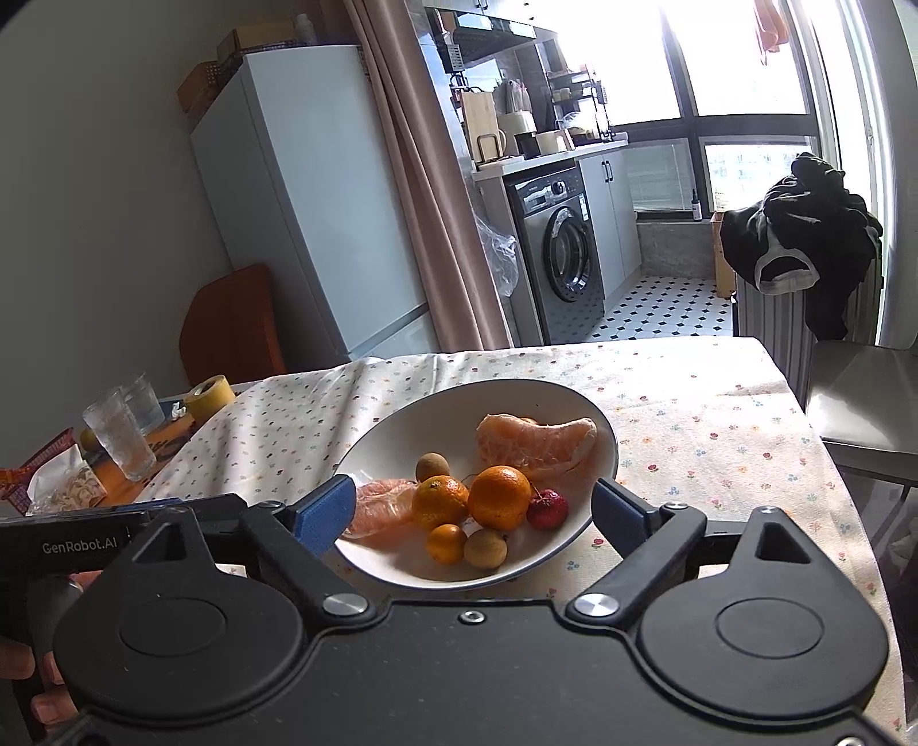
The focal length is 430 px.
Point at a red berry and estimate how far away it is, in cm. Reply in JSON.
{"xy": [547, 507], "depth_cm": 24.7}
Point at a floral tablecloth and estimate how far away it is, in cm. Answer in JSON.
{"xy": [688, 414], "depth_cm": 31.0}
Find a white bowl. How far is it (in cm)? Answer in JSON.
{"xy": [596, 428], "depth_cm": 27.8}
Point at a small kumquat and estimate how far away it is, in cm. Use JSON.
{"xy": [446, 543], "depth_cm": 24.2}
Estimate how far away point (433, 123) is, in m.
1.114
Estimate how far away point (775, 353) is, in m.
0.962
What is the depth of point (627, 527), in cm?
10.6
